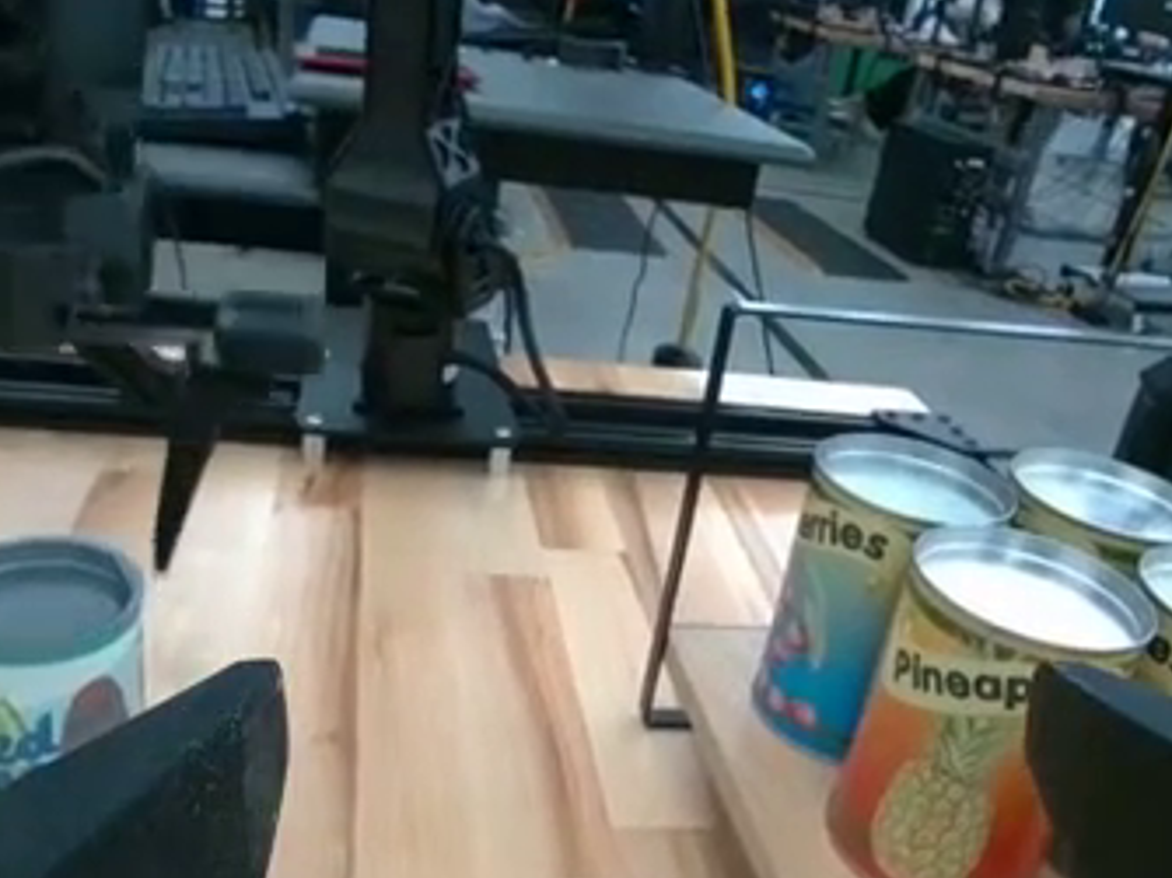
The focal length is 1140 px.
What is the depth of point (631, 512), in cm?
63.6
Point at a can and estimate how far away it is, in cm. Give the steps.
Location: (900, 487)
Edges: (756, 706), (937, 448)
Size in pixels = sqrt((937 - 756)^2 + (706 - 448)^2) = 315 px
True size: about 11.1 cm
Distance = focal length * true size / size in pixels = 1140 * 11.1 / 315 = 40.2 cm
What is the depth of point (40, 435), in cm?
61.9
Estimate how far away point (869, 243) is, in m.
4.49
